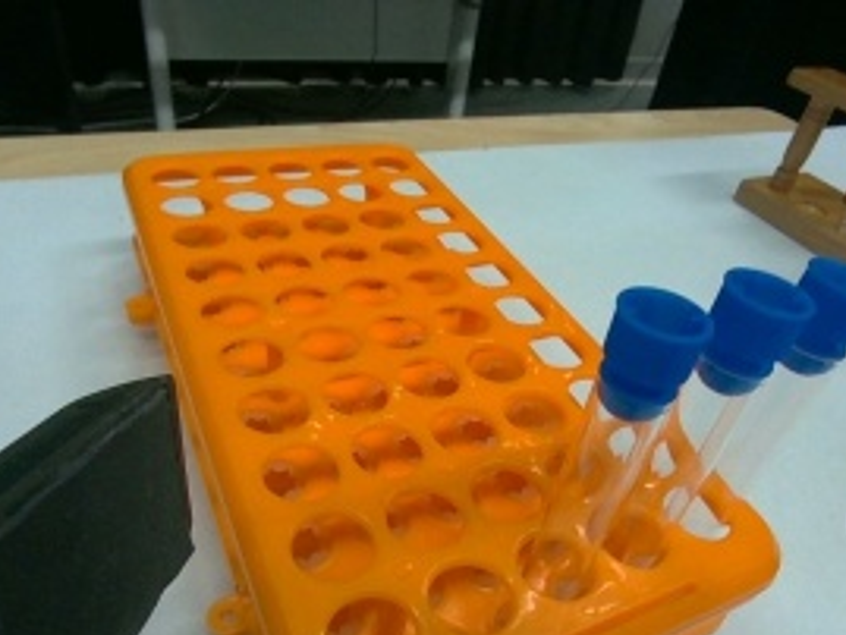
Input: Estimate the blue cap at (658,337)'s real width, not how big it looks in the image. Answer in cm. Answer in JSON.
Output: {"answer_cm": 1.5}
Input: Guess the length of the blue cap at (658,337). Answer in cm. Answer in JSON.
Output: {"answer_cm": 2.3}
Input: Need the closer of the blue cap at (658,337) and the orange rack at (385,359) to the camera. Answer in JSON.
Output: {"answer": "blue cap"}
